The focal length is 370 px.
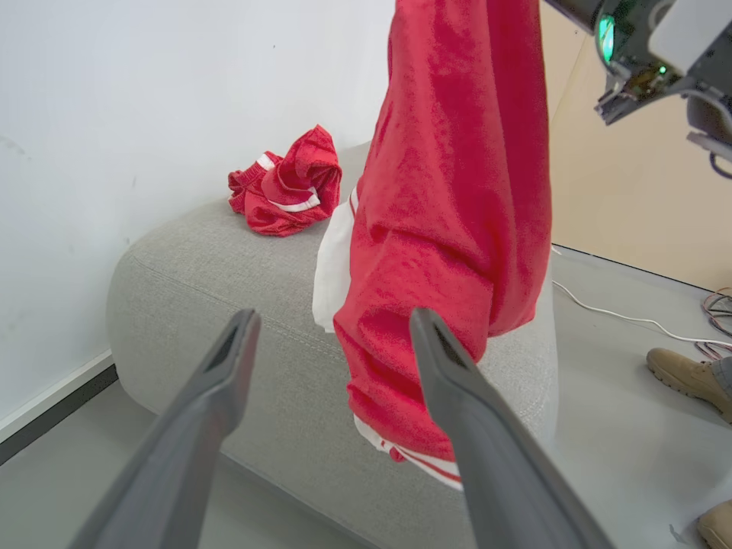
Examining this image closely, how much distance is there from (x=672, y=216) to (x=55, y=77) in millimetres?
1751

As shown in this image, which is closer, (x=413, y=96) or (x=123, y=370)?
(x=413, y=96)

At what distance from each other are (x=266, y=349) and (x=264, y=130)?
2.065 ft

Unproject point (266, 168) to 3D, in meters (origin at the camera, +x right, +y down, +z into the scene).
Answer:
(-0.130, -0.138, 0.481)

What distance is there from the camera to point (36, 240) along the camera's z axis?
0.440 m

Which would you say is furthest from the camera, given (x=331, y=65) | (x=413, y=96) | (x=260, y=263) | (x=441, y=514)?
(x=331, y=65)

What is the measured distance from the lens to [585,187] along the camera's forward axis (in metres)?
1.448

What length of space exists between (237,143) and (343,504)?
0.691 meters

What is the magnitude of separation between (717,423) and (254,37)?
1.320 metres

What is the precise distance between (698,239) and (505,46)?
164.4 cm

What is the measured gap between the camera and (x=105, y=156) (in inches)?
19.63

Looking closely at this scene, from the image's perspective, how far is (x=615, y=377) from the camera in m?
0.978

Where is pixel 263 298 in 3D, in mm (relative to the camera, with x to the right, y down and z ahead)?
(-111, 26, 395)

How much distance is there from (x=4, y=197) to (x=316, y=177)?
375 millimetres

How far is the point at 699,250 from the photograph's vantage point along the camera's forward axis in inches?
55.63

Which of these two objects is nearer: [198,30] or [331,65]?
[198,30]

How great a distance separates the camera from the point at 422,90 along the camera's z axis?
0.185 metres

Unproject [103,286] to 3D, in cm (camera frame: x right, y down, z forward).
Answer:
(-42.7, 1.8, 55.8)

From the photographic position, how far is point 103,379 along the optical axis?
1.980 feet

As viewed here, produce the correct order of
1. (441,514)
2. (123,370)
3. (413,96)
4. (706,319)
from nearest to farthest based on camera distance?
(413,96), (441,514), (123,370), (706,319)

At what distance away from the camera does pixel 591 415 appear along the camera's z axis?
0.848 metres

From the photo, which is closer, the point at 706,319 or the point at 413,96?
the point at 413,96

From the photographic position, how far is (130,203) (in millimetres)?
563
